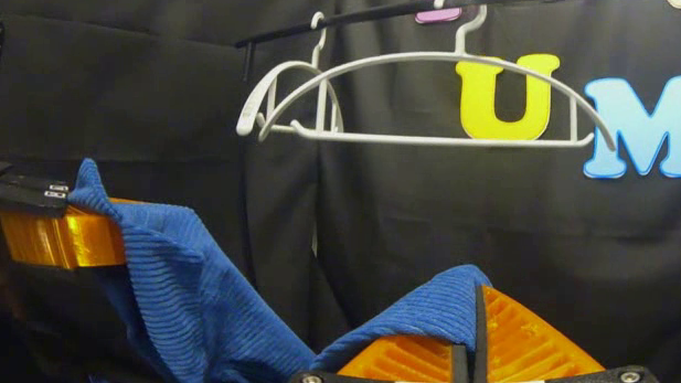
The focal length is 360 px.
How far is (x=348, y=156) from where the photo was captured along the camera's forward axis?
3.867 ft

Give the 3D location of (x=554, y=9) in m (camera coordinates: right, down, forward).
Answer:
(0.580, -0.587, 0.735)

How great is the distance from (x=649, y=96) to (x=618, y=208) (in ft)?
1.131

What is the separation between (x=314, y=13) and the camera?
114.5 cm

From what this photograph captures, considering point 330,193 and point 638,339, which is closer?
point 638,339

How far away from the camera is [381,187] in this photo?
110.3cm

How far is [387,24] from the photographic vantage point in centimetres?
109.9

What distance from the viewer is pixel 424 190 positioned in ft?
3.320

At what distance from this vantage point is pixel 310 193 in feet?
3.999

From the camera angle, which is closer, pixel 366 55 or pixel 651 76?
pixel 651 76

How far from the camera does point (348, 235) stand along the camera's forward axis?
1.181 meters

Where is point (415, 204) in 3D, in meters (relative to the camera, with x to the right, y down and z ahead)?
(0.220, 0.046, 1.032)

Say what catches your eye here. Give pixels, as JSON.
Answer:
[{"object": "blue garment", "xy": [203, 317]}]

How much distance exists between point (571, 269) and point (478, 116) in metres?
0.561

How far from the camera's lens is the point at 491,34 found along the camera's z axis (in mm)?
868

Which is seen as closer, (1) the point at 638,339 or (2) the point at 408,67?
(1) the point at 638,339

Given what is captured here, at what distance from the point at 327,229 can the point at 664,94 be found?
1.143 metres

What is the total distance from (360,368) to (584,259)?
2.896ft
